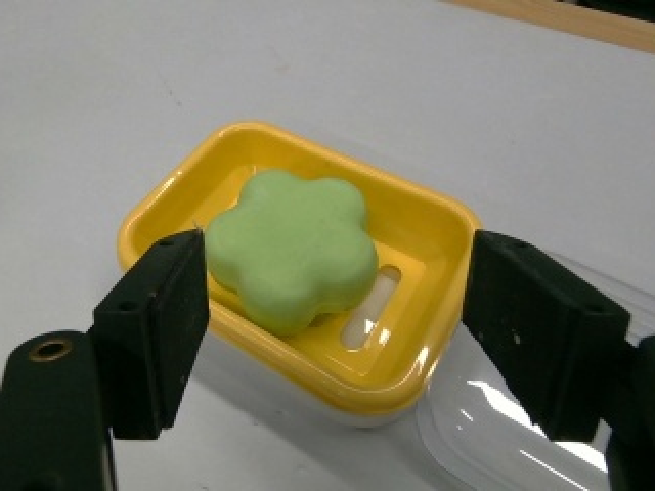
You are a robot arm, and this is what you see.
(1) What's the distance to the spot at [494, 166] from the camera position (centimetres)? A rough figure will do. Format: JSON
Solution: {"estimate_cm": 24}
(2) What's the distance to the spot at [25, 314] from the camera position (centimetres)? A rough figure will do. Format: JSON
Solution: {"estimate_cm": 19}
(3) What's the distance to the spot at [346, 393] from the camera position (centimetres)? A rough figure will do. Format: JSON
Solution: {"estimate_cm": 14}
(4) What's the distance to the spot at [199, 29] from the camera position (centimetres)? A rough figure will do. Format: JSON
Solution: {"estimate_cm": 32}
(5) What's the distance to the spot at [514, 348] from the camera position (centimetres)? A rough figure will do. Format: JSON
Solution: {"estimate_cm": 9}
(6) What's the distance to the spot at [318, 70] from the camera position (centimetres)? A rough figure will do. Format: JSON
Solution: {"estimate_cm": 29}
